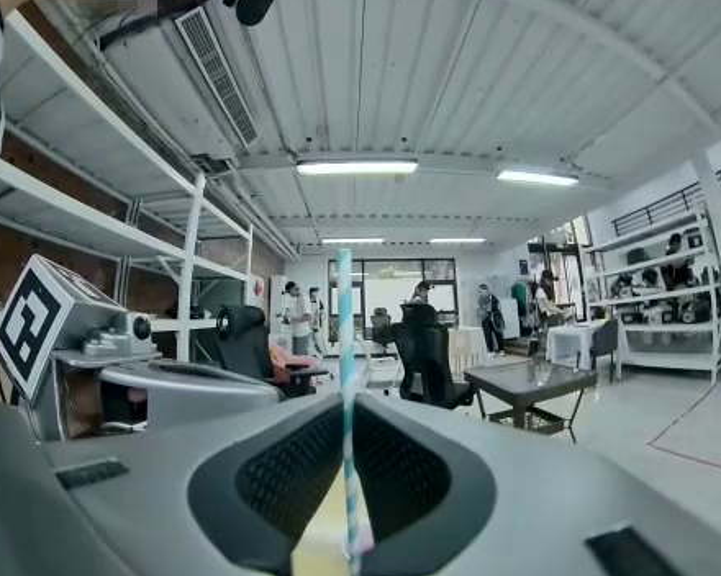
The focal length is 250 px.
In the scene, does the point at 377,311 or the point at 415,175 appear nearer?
the point at 415,175

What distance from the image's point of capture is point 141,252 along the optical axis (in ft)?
3.629

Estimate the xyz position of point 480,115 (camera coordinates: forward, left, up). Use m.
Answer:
(1.843, -1.134, 1.582)

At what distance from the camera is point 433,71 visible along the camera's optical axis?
1.412m

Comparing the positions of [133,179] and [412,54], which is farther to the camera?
[412,54]

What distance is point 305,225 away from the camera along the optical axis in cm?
407.1

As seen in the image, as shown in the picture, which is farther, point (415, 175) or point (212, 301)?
point (415, 175)

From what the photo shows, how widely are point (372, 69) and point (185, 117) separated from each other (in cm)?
141.8

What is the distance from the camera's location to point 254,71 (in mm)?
1323

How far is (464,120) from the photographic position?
1.937m

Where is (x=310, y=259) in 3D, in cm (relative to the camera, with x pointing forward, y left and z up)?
(472.2, 97.5, 55.3)

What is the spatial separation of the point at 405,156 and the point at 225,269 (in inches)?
83.30

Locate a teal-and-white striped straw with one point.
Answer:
(344, 390)

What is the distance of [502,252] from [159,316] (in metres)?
5.719

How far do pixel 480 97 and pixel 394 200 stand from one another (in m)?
2.081

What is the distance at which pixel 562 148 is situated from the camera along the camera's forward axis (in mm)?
2120

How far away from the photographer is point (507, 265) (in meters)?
4.848

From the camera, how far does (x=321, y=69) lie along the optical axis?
1393 millimetres
